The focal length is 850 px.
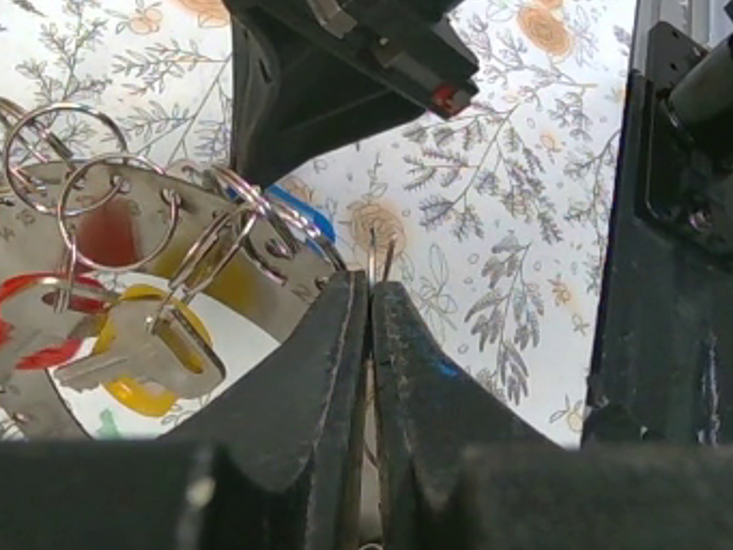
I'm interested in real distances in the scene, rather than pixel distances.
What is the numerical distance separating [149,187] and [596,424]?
0.261m

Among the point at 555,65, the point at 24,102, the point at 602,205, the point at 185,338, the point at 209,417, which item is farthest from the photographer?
the point at 555,65

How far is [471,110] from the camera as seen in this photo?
16.95 inches

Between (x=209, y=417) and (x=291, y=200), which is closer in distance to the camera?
(x=209, y=417)

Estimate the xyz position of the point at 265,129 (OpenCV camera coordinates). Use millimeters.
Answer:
(-34, -49, 283)

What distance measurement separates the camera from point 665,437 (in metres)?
0.381

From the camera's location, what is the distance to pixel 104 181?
162 mm

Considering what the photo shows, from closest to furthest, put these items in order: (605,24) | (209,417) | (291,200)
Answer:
(209,417) < (291,200) < (605,24)

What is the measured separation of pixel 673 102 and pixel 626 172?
7.3 cm

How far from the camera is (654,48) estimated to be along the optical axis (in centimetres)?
54.9

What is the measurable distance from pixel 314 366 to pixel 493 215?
1.004 ft

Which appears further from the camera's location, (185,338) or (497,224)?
(497,224)

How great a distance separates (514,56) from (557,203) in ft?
0.334

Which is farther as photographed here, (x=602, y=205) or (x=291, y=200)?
(x=602, y=205)

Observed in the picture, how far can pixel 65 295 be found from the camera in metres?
0.165

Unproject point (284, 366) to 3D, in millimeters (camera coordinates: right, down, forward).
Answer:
(-10, 11, 102)

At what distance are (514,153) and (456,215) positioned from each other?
6.7 cm

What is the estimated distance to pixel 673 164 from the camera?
0.484m

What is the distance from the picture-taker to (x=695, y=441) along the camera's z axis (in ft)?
1.275

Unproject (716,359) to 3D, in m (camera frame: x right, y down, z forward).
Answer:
(0.176, 0.042, 0.425)

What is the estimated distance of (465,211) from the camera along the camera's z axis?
0.390 meters

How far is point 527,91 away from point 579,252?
10.4 centimetres

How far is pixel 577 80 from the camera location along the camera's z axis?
0.492 metres
